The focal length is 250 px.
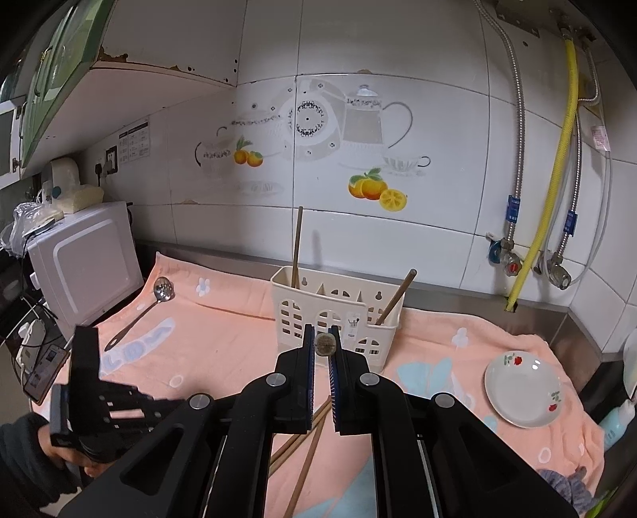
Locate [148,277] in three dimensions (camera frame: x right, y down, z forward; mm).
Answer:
(-447, 18, 537)

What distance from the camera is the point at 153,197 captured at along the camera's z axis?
0.521 m

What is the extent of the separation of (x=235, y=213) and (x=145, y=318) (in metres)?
0.324

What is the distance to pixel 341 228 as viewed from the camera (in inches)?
16.86

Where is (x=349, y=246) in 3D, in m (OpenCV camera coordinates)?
(0.057, -0.044, 0.439)

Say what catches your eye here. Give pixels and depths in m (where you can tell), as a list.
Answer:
- caddy (330, 318): 0.343 m
- chopstick (325, 344)
- microwave (83, 255)

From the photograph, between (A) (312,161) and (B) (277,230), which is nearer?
(A) (312,161)

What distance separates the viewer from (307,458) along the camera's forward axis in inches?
9.53

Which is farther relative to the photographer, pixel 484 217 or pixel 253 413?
pixel 484 217

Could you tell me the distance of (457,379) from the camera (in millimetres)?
351

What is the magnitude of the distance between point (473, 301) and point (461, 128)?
0.305m

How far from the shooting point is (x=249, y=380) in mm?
355

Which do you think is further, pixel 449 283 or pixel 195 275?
pixel 195 275

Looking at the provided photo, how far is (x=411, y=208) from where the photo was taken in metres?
0.378

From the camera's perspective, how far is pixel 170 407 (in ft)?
0.698

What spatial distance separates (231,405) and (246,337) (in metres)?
0.401

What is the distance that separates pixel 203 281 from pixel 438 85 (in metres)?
0.612

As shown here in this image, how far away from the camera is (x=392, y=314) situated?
358 mm
